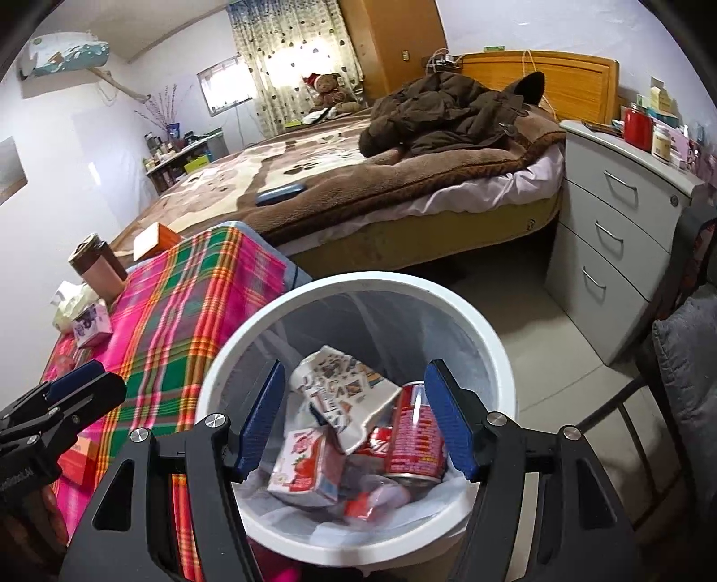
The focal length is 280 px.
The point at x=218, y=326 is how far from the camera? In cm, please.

Roughly 28.0 centimetres

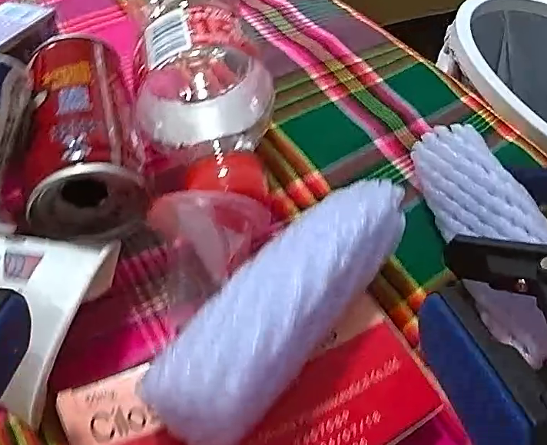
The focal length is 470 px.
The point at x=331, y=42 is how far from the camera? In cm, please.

Roughly 27.4 centimetres

